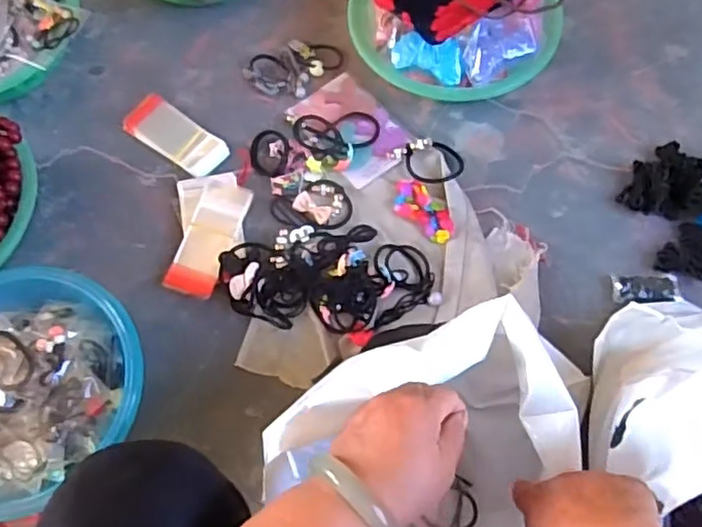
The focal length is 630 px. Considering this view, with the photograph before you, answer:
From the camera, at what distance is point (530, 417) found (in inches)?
19.64

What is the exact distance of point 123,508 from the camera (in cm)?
38.5

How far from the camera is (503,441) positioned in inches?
23.20

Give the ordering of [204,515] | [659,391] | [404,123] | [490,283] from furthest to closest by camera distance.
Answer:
[404,123] → [490,283] → [659,391] → [204,515]

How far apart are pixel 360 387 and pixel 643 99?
1.752 ft

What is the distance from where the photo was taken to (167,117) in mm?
760

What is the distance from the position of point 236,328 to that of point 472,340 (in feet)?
0.90

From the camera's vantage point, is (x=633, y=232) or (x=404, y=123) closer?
(x=633, y=232)

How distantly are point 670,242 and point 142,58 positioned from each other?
664 millimetres

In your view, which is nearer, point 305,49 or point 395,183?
point 395,183

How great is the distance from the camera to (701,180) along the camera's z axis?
0.71 metres

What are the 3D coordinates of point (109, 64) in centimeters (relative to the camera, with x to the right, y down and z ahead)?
(-30.3, -25.0, 80.0)

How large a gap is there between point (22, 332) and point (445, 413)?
0.40m

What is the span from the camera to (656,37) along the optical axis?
2.611 feet

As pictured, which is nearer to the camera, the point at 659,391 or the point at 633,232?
the point at 659,391

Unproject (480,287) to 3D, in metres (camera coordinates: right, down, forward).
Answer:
(0.137, 0.026, 0.670)

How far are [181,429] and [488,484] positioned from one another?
29.9 centimetres

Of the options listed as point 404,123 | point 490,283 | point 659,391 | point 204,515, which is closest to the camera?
point 204,515

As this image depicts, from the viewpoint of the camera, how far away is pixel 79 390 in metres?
0.57

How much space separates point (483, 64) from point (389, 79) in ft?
0.35

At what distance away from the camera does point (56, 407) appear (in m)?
0.56

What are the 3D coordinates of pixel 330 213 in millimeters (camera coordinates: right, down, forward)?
(-22, -55, 701)

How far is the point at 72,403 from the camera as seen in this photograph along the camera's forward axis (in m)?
0.57
